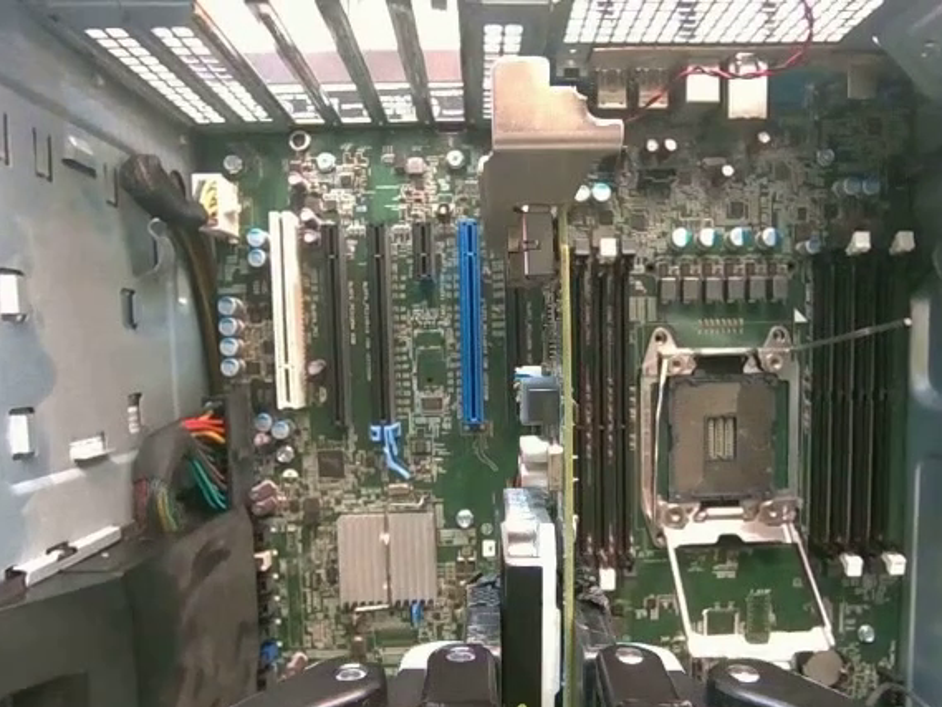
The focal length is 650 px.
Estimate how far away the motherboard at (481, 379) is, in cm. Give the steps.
True size ≈ 31.6 cm
Endpoints: (233, 377), (905, 385)
Size in the image = √((905 − 233)² + (385 − 377)²) = 672 px
Distance = focal length × true size ÷ size in the image = 650 × 31.6 ÷ 672 = 30.6 cm
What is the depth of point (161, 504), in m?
0.233
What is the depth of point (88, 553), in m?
0.204
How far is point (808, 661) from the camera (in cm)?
31.4
